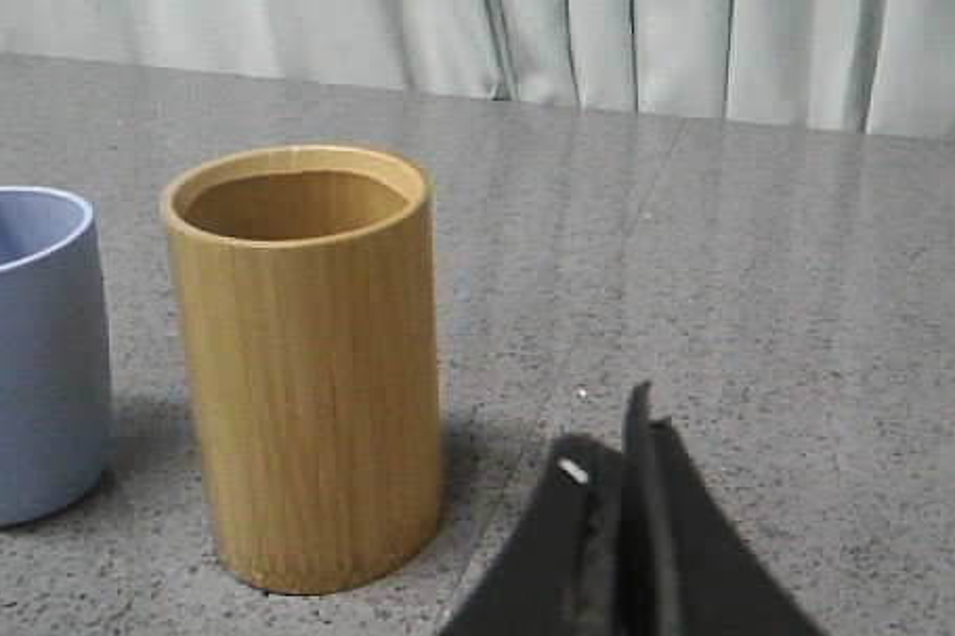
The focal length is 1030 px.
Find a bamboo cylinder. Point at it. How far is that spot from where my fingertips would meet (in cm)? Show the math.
Where the fingertips would meet: pixel (624, 511), depth ≈ 11.7 cm
Bamboo cylinder: pixel (307, 362), depth ≈ 30.9 cm
Ahead = object depth − fingertip depth = 30.9 − 11.7 = 19.2 cm
Right of the fingertips ≈ -9.0 cm
Down from the fingertips ≈ 0.8 cm
Total distance = √(ahead² + right² + down²) = √(19.2² + (-9.0)² + 0.8²) = 21.2 cm
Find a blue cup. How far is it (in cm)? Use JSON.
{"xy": [11, 349], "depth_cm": 34.1}
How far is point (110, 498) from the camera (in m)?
0.39
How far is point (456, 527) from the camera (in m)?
0.38
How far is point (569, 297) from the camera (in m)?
0.54
